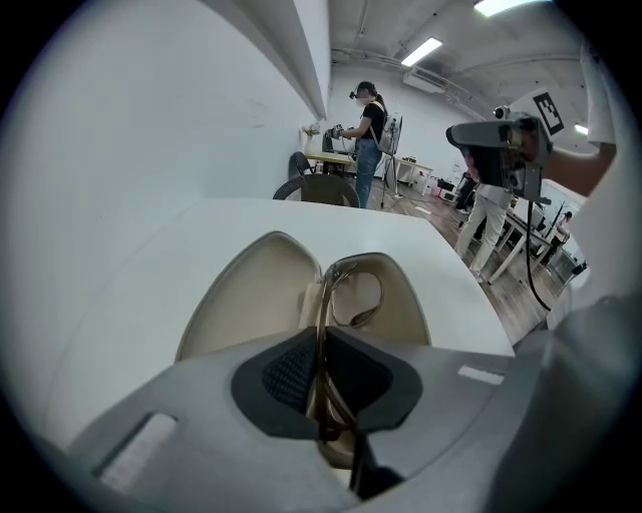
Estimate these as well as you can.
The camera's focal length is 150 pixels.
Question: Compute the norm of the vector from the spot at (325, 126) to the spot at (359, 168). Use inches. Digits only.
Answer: 130.9

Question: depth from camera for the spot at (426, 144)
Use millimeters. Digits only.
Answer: 3206

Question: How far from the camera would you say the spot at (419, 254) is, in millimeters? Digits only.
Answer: 237

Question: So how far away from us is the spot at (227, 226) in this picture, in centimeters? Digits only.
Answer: 25.3

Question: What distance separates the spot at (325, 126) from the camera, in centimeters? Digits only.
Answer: 353.0

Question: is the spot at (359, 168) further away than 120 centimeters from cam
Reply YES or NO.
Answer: YES

